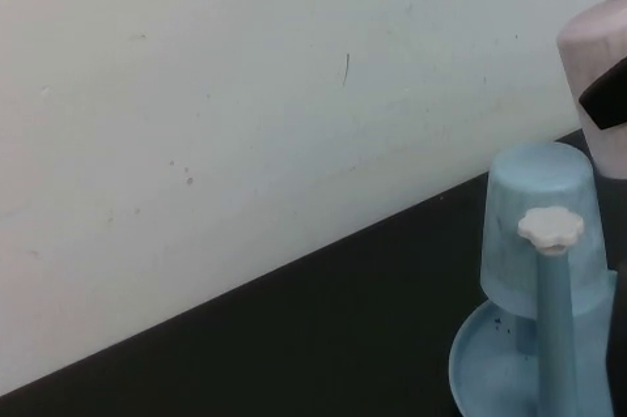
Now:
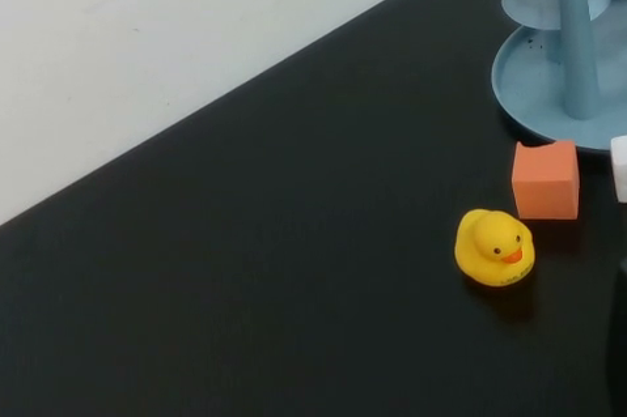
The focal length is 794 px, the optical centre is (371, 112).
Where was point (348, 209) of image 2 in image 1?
out of view
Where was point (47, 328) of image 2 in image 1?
out of view
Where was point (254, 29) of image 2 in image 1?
[179, 262]
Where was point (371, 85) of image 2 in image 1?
[304, 349]
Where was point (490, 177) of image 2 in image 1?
out of view
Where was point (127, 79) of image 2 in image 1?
[10, 309]
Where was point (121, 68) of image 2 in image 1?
[4, 296]
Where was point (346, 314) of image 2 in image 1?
out of view
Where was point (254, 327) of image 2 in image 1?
out of view
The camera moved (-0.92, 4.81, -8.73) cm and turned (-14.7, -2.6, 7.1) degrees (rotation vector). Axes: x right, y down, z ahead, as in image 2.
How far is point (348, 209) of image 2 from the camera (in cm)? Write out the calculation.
In image 1: out of view, so can't triangulate
Depth: about 59.0 cm
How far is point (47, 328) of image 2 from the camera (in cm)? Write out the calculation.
In image 1: out of view, so can't triangulate
Depth: about 56.4 cm
